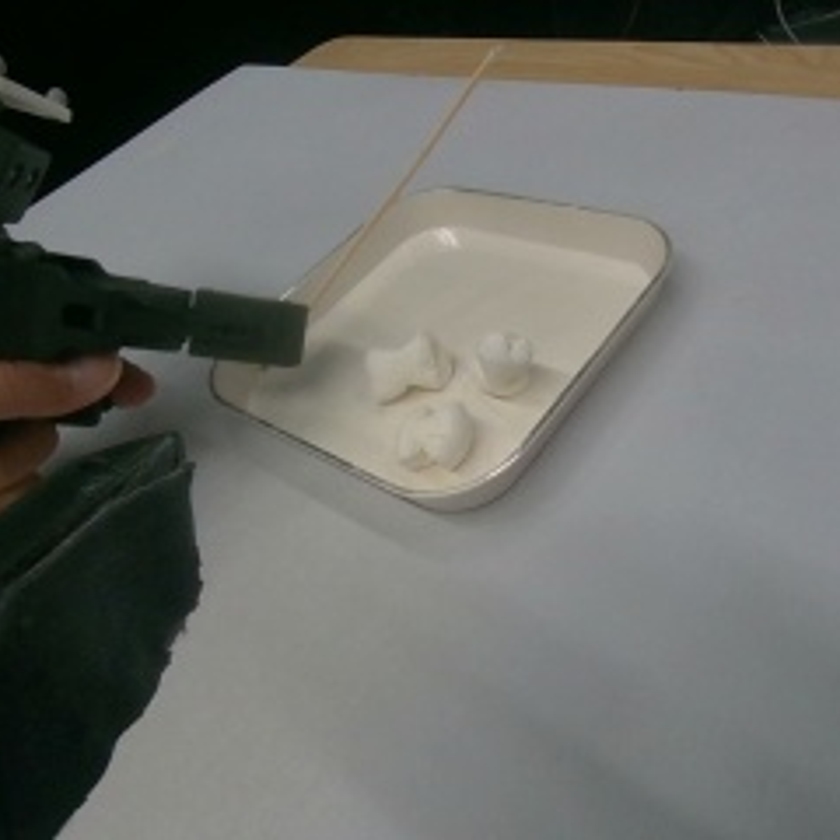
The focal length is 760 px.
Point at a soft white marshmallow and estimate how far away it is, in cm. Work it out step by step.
Pixel: (439, 432)
Edge pixels: (395, 439), (475, 431)
Apparent size = √((475 − 395)² + (439 − 431)²) = 80 px
True size ≈ 2.7 cm
Depth = focal length × true size / apparent size = 760 × 2.7 / 80 = 25.6 cm
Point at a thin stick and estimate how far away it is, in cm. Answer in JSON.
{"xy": [341, 267], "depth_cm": 34.6}
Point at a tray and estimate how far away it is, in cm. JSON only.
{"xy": [477, 264], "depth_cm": 33.9}
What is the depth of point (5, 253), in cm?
22.9
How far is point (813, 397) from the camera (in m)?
0.242
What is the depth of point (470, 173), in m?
0.401
